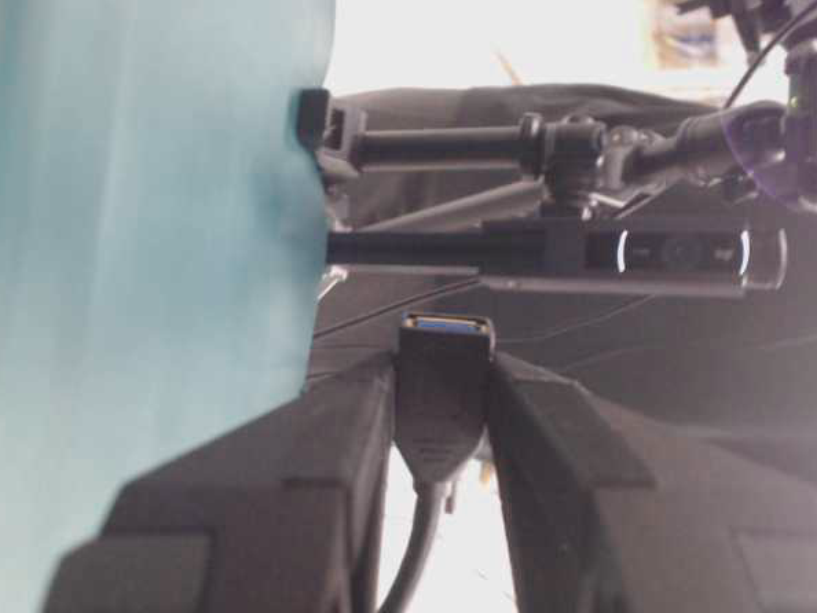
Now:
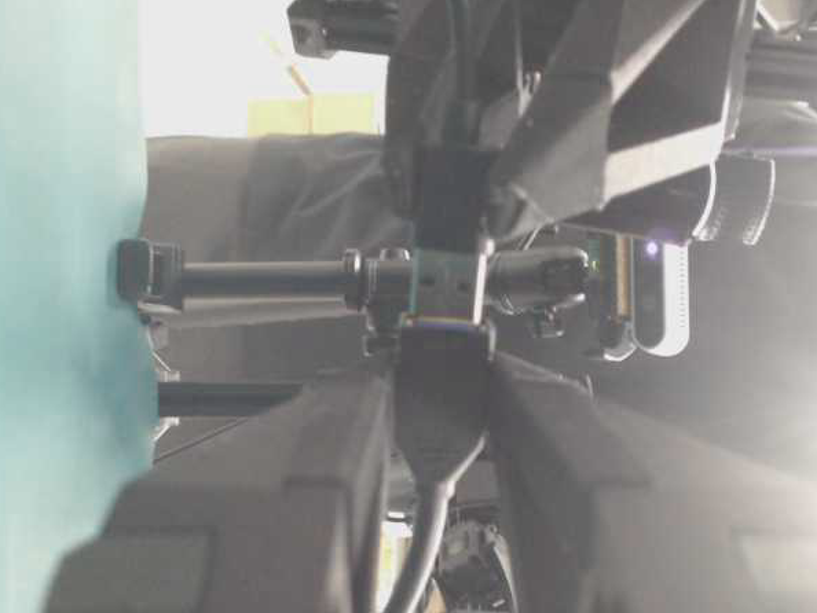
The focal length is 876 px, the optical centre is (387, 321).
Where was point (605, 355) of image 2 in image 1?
[802, 208]
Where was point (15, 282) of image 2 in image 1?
[188, 69]
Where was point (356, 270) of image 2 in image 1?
[533, 135]
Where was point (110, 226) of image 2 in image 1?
[293, 72]
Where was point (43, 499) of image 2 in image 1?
[199, 287]
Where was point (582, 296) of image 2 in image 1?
[781, 153]
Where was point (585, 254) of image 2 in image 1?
[786, 108]
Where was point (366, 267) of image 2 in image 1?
[544, 132]
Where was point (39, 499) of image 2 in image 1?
[195, 285]
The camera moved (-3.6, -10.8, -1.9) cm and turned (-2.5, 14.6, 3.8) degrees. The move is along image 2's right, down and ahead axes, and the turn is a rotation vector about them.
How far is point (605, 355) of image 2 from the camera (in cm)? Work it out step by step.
Match in image 1: (802, 208)
Lens distortion: small
Corrected for the turn = (802, 208) rotated by (2.5, -14.6, -3.8) degrees = (547, 161)
Parallax in y = 161 − 355 = -194 px
Pixels from centre = 161 − 321 = -160 px
Depth = (focal length × move down − pixels from centre × move ahead) ÷ parallax = (876 × (-10.8) − (-160) × (-1.9)) ÷ (-194) = (-9460.8 − 304) ÷ (-194) = -9764.8 ÷ (-194) = 50.3 cm
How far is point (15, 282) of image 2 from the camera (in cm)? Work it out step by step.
Match in image 1: (188, 69)
Lens distortion: small
Corrected for the turn = (188, 69) rotated by (2.5, -14.6, -3.8) degrees = (-92, 22)
Parallax in y = 22 − 282 = -260 px
Pixels from centre = 22 − 321 = -299 px
Depth = (focal length × move down − pixels from centre × move ahead) ÷ parallax = (876 × (-10.8) − (-299) × (-1.9)) ÷ (-260) = (-9460.8 − 568.1) ÷ (-260) = -10028.9 ÷ (-260) = 38.6 cm
